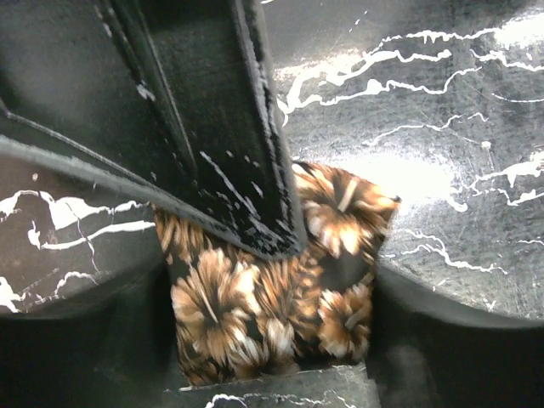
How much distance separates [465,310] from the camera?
0.078 meters

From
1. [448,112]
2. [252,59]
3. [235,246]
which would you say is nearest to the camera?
[252,59]

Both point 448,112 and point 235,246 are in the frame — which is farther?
point 448,112

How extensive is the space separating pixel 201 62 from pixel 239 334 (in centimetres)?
6.9

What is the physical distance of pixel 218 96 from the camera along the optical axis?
0.068 metres

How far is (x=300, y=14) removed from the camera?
0.522 feet

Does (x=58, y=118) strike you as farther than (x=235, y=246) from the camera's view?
No

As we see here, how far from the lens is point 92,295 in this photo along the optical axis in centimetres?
8.4

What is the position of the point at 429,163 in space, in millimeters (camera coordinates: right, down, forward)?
(74, -21, 156)

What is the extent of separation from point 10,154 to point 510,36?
204 mm

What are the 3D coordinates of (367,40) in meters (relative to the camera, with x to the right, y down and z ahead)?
(0.045, -0.080, 0.158)

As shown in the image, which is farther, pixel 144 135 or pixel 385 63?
pixel 385 63

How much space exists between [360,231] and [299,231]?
1.6 cm

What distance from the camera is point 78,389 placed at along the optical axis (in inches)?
2.51

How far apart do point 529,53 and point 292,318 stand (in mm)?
171

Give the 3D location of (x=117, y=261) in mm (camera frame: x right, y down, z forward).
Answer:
(-73, 25, 154)

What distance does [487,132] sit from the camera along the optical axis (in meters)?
0.156

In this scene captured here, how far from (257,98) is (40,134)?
4.6cm

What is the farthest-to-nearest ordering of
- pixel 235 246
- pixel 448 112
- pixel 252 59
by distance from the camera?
pixel 448 112, pixel 235 246, pixel 252 59

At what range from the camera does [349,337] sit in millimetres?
94

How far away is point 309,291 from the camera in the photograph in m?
0.091

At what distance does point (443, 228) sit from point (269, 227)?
105 millimetres

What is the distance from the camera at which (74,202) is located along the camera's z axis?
15.5 centimetres
